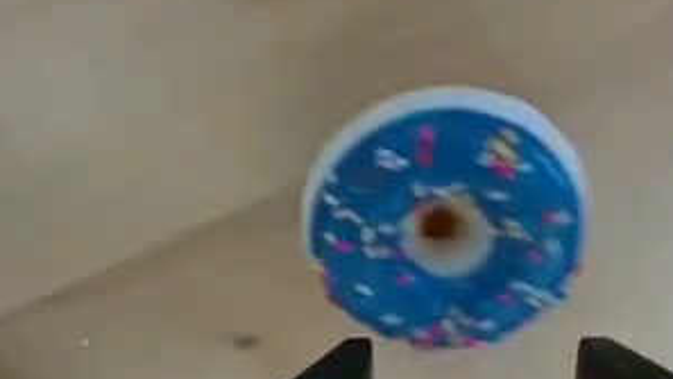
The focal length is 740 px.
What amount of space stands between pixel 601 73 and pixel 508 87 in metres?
0.017

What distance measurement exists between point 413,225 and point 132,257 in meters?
0.061

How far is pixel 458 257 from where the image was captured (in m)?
0.130

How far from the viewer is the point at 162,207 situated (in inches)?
5.77

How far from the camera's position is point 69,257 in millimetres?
153

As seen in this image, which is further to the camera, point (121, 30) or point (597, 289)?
point (597, 289)

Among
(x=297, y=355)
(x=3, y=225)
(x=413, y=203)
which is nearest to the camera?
(x=297, y=355)

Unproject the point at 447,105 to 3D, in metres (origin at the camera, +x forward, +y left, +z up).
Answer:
(0.119, -0.018, 0.013)

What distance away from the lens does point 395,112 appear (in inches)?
4.77

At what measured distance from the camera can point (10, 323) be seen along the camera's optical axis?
0.162 m

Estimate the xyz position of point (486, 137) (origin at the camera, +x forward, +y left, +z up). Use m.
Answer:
(0.117, -0.024, 0.008)

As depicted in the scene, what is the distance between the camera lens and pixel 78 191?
0.145m

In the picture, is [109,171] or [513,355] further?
[513,355]

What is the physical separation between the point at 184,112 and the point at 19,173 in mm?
35

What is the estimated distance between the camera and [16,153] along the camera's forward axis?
14.1cm

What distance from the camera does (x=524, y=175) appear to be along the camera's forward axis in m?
0.119

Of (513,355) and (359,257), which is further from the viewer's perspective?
(513,355)

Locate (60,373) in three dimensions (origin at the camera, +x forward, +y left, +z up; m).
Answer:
(0.169, 0.063, -0.042)

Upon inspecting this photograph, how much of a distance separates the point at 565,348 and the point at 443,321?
1.81 inches

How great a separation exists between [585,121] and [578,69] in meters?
0.011

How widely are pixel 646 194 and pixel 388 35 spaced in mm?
61

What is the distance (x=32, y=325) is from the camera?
162mm

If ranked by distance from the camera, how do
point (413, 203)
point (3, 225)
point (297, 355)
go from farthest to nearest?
point (3, 225) → point (413, 203) → point (297, 355)
